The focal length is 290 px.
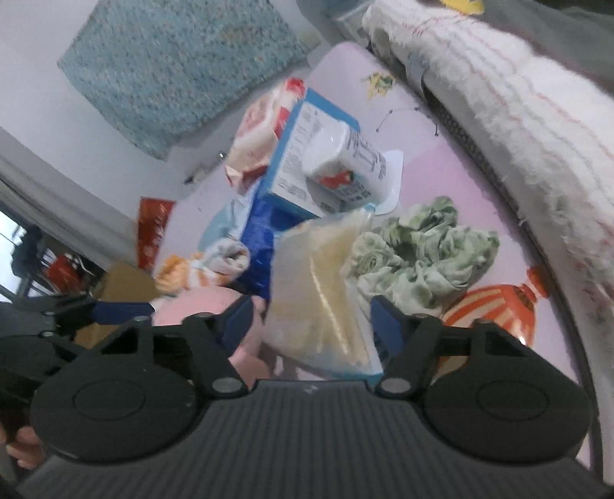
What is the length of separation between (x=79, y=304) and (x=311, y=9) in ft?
5.729

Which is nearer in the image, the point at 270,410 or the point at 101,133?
the point at 270,410

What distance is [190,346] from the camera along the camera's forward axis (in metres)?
0.070

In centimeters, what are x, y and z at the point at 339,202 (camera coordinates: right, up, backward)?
(2.2, 2.6, -22.4)

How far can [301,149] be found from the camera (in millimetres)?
218

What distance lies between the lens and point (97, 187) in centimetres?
131.6

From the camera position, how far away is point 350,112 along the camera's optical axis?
31.5cm

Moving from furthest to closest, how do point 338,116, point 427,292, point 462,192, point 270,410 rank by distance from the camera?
point 338,116, point 462,192, point 427,292, point 270,410

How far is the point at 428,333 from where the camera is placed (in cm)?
7.8

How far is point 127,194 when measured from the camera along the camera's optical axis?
1.492 m

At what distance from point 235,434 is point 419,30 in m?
0.315

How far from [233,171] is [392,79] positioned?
9.59 inches

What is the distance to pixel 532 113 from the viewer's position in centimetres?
11.7

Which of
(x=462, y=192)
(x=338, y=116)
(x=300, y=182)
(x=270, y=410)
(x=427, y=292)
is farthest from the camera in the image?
(x=338, y=116)

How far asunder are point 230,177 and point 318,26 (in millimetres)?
1488

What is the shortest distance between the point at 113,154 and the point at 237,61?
1.007 m

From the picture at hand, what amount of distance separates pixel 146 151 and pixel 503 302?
2169 mm

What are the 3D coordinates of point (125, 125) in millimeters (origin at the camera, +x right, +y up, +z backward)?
(-1280, 765, -1569)

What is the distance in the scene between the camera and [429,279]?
0.436 ft

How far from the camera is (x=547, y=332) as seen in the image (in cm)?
10.6

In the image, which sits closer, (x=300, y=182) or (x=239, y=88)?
(x=300, y=182)

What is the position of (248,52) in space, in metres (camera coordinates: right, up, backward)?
(-0.361, 1.073, -1.393)

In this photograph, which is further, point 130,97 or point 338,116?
point 130,97
